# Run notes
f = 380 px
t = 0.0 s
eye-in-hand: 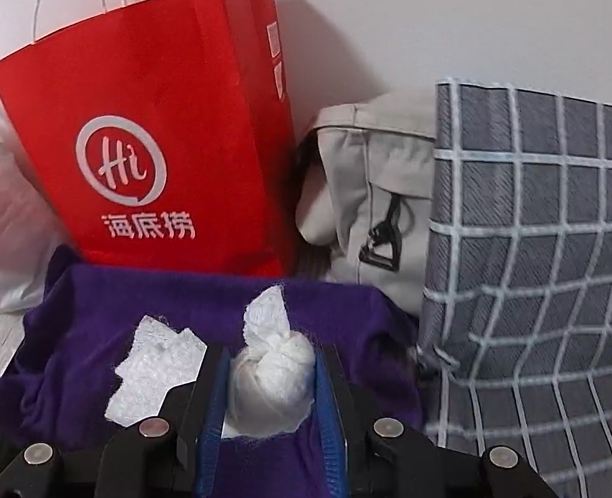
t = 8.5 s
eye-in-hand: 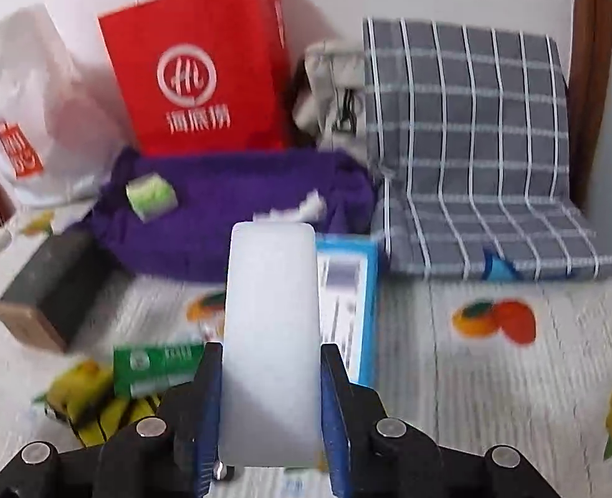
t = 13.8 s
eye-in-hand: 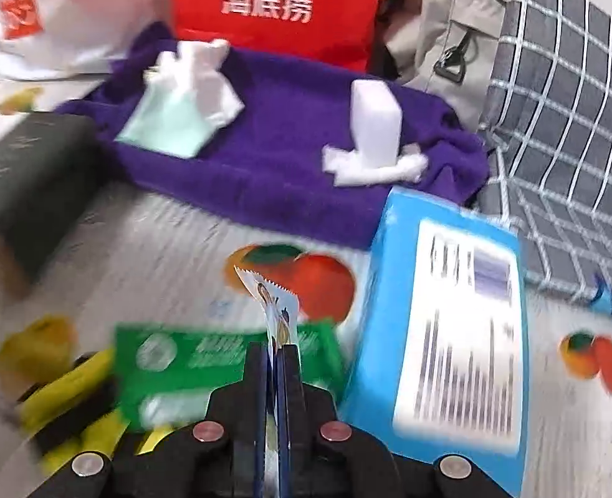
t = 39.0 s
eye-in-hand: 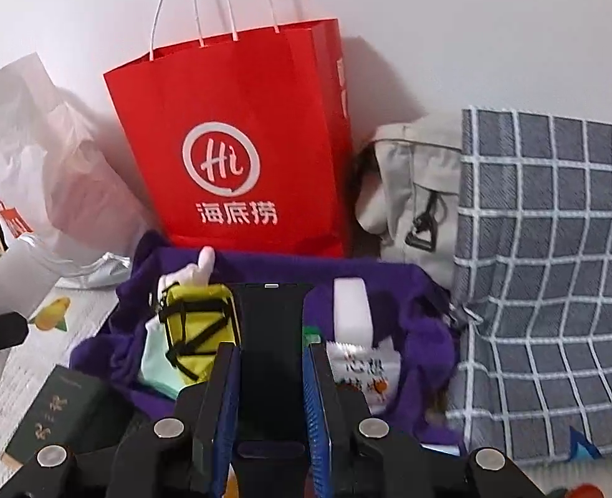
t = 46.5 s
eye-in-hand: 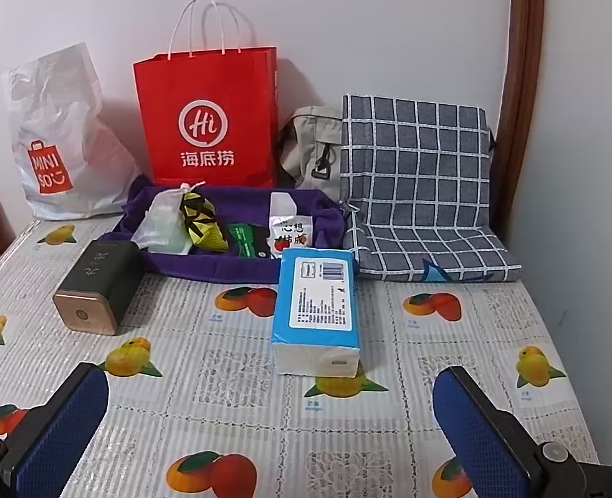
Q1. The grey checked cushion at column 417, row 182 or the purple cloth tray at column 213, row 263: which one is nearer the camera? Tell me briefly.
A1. Looks like the purple cloth tray.

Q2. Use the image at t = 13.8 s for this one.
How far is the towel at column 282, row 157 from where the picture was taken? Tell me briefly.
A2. Maybe 31.1 cm.

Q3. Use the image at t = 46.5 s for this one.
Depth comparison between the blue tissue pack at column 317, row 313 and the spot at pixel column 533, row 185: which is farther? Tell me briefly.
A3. I think the spot at pixel column 533, row 185.

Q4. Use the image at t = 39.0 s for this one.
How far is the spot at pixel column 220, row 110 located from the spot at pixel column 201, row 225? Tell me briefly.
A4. Approximately 15.2 cm.

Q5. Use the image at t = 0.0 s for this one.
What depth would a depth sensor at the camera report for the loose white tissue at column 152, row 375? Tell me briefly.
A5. Close to 13.2 cm.

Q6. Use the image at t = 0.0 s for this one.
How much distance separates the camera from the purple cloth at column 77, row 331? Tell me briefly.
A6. Roughly 34.1 cm from the viewpoint.

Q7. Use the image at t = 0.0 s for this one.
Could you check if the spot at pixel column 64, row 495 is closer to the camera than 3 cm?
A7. nope

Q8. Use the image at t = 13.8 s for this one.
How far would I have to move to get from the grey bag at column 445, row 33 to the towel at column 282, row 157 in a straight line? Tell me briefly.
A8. That's roughly 22.7 cm.

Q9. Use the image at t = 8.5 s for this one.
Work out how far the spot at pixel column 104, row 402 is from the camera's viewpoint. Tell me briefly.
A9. Approximately 25.3 cm.

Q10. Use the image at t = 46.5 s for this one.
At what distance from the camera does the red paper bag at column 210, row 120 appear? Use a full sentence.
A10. The red paper bag at column 210, row 120 sits about 60.7 cm away.

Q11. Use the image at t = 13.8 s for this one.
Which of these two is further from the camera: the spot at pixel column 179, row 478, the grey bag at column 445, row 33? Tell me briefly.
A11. It's the grey bag at column 445, row 33.

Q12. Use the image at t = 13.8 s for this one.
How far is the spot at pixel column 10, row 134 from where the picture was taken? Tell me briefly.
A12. That's 21.1 cm.

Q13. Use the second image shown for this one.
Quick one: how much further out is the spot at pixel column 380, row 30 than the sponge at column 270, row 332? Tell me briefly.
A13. Around 26.9 cm deeper.

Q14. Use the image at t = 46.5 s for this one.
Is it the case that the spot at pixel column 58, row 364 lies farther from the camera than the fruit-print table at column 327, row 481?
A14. yep

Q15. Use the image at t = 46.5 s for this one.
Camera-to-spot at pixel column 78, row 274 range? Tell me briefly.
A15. About 42.8 cm.

